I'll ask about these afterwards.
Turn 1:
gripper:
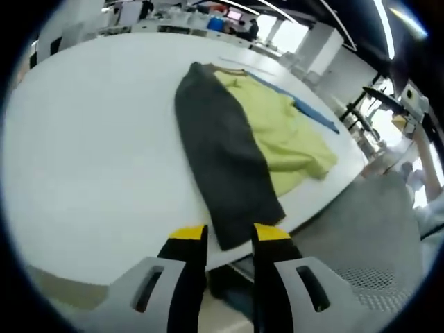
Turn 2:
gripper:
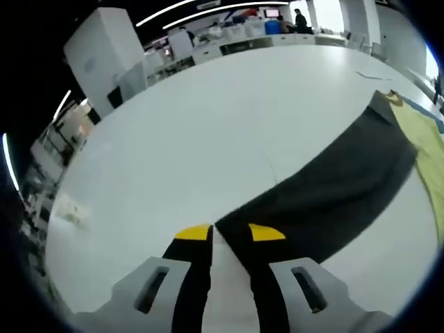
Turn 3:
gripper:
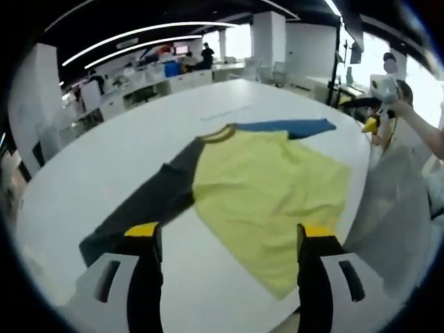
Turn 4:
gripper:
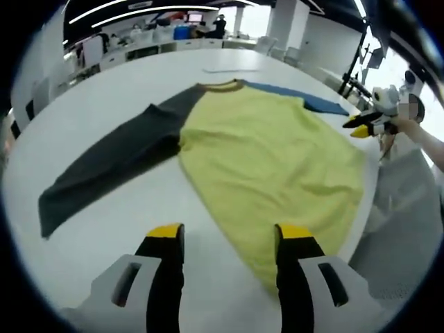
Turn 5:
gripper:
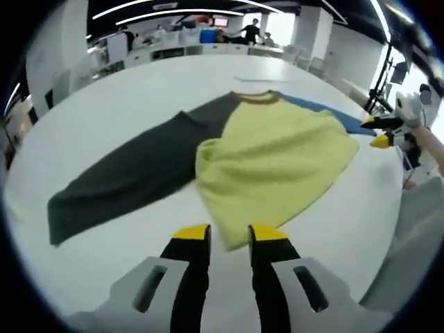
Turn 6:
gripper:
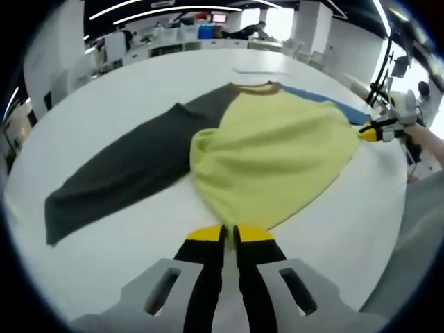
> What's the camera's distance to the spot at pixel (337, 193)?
14.7 centimeters
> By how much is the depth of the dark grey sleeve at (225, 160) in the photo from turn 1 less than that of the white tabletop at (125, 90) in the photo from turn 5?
18.5 centimeters
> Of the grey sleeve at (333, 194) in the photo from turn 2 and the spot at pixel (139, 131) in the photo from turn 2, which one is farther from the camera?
the spot at pixel (139, 131) in the photo from turn 2
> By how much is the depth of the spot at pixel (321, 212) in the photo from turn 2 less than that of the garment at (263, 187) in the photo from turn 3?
18.4 centimeters
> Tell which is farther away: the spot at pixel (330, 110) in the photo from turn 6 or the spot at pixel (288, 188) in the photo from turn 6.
the spot at pixel (330, 110) in the photo from turn 6
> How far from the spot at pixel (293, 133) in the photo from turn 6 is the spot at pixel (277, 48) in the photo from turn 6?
311.6 centimeters
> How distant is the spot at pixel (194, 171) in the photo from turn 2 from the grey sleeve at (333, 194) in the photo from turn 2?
16.8 centimeters
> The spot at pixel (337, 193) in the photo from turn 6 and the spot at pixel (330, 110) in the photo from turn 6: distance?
20.3 centimeters
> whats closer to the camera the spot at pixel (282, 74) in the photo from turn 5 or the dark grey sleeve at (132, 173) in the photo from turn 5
the dark grey sleeve at (132, 173) in the photo from turn 5
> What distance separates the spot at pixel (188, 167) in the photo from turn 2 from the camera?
19.8 centimeters
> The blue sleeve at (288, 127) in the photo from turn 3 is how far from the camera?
48.4 centimeters
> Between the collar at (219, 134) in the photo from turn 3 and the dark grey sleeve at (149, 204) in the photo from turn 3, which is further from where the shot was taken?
the collar
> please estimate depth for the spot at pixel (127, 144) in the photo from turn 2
31.8 centimeters
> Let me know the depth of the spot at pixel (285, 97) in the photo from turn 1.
37.6 centimeters
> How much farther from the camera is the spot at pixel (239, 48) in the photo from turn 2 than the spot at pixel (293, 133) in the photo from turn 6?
214.7 centimeters
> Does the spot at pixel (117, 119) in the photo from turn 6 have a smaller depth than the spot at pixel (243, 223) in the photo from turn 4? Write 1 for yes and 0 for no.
0
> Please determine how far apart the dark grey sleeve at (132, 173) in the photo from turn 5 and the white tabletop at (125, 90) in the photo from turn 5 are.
38.5 centimeters
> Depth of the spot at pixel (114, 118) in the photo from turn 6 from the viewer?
22.3 centimeters
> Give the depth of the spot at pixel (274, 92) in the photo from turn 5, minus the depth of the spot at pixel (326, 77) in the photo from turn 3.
-284.7 centimeters
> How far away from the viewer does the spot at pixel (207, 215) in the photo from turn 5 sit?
14.3 centimeters
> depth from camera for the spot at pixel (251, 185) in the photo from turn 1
16.4 centimeters
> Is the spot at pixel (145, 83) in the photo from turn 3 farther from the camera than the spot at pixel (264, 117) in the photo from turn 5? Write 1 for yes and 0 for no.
1
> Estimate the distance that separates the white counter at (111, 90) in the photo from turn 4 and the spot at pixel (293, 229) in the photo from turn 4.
55.7 centimeters
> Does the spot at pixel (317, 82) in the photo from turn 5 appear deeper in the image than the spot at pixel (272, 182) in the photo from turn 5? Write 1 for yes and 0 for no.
1
